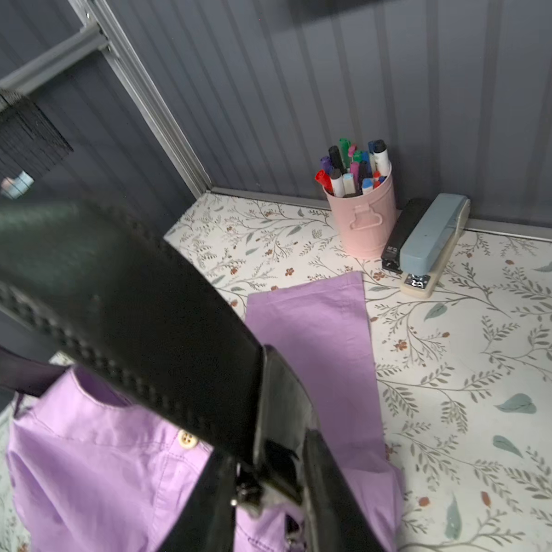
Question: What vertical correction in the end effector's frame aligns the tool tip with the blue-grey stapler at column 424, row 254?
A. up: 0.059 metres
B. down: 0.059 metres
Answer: B

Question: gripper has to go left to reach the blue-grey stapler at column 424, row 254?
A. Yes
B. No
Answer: B

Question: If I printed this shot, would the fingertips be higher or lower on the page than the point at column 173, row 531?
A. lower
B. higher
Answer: B

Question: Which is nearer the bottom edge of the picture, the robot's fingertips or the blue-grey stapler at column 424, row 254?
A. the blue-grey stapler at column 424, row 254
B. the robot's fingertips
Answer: B

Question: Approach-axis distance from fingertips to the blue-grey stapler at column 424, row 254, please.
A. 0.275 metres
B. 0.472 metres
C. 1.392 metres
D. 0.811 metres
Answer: A

